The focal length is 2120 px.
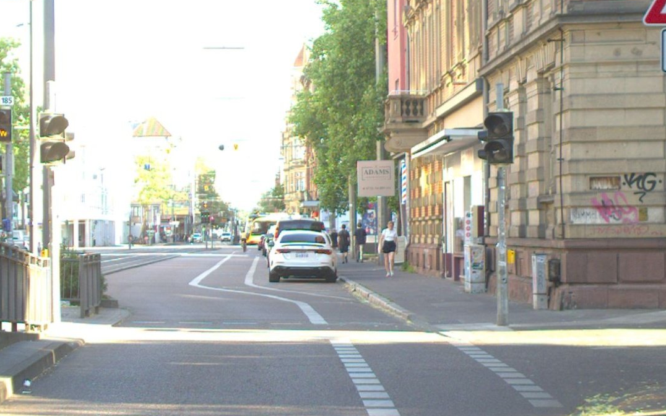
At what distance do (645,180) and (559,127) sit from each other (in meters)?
4.27

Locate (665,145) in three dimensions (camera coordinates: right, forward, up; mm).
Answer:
(5312, 34005, 991)

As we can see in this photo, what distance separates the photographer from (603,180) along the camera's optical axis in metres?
34.3

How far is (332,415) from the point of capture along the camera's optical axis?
56.1ft

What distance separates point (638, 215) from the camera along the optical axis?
34.1m

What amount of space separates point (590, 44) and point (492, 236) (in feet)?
40.8

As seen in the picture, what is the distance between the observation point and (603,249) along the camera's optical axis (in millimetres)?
34173

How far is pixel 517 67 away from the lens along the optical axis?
140 ft

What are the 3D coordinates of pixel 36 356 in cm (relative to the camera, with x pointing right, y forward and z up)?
(-300, 2144, -149)

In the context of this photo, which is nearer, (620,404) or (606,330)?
(620,404)

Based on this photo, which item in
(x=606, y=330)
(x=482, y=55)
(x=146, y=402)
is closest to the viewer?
(x=146, y=402)

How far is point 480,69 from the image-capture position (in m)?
51.4

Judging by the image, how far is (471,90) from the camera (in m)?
54.7

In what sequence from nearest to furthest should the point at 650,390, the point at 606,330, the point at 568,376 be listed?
the point at 650,390 < the point at 568,376 < the point at 606,330

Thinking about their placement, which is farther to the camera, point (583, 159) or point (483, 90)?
point (483, 90)

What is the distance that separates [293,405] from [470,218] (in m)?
36.5

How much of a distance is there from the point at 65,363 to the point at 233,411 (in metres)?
4.66

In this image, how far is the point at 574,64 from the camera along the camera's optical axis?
35922 mm

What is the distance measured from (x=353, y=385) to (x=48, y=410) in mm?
3598

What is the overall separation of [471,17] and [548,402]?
3650 centimetres

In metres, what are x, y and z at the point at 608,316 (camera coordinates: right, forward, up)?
(4.18, 32.29, -1.64)

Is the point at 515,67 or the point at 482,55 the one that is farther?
the point at 482,55

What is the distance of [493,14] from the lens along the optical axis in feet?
159
